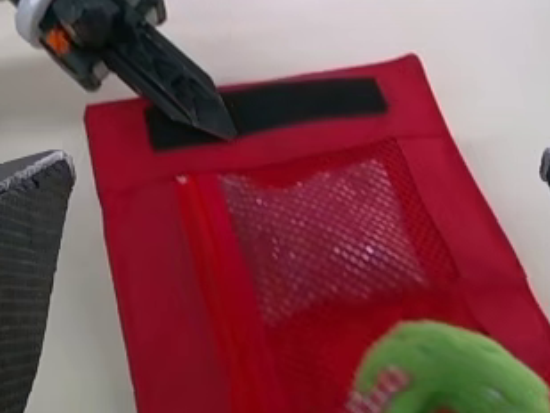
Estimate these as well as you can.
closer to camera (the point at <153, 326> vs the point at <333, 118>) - The point at <153, 326>.
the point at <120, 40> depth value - 331 millimeters.
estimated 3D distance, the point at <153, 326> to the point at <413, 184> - 142 millimeters.
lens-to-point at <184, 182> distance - 324 millimeters.
